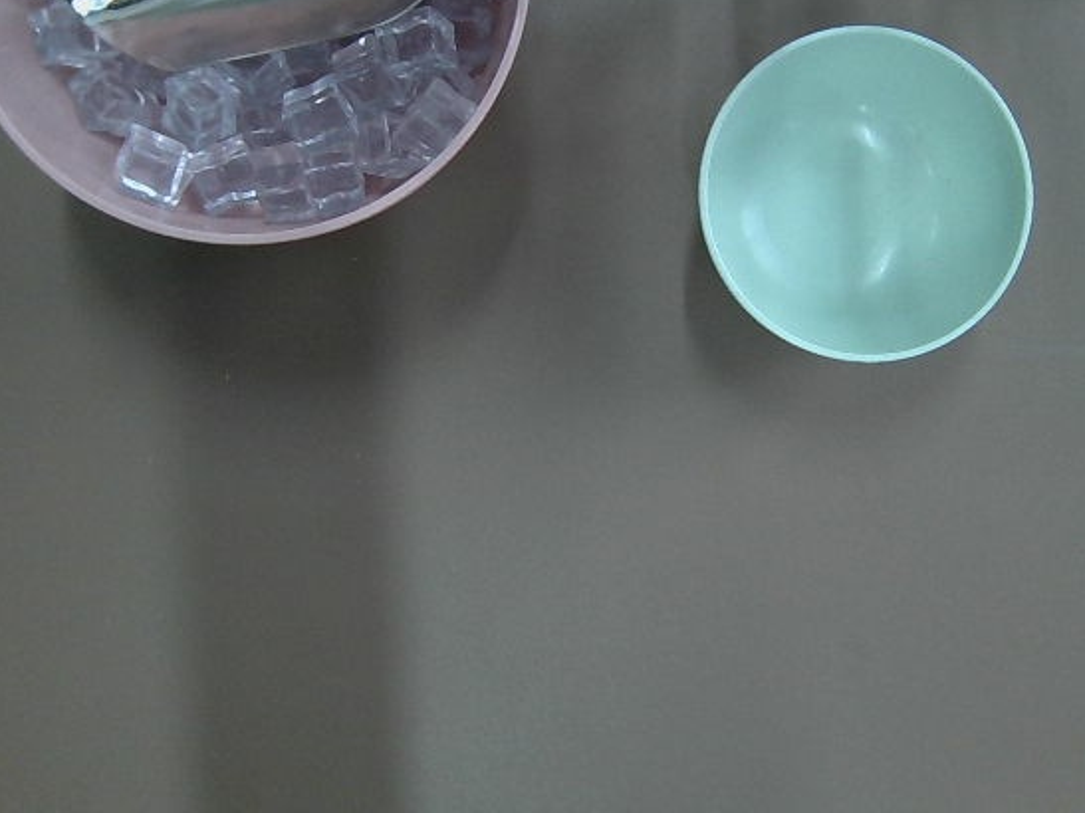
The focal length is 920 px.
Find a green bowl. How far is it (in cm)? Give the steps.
Location: (869, 197)
Opposite edges: (866, 26), (866, 361)
Size in the image = 361 - 26 = 335 px
Physical size: about 13.7 cm
Distance = focal length * physical size / size in the image = 920 * 13.7 / 335 = 37.6 cm
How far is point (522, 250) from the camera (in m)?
0.41
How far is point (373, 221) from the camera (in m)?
0.41
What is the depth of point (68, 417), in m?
0.40
